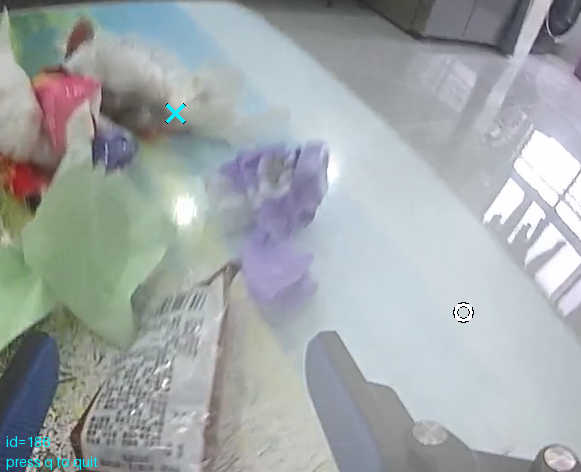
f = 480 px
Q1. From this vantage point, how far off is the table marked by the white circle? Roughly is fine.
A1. approximately 27 cm

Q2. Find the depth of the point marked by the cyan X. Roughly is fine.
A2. approximately 28 cm

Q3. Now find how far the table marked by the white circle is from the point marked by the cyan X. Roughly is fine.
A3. approximately 21 cm

